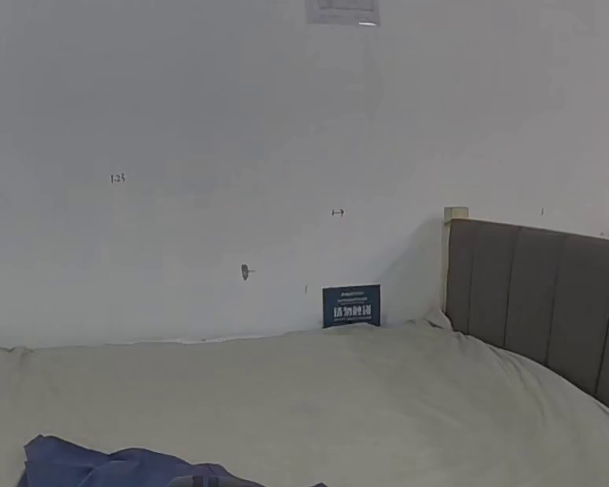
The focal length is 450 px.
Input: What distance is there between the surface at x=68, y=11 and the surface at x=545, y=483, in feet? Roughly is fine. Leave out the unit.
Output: 5
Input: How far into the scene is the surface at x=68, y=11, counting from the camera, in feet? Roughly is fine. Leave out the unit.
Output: 3
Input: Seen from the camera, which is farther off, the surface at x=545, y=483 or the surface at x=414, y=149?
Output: surface at x=414, y=149
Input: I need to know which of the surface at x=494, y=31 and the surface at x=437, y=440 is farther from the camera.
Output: surface at x=494, y=31
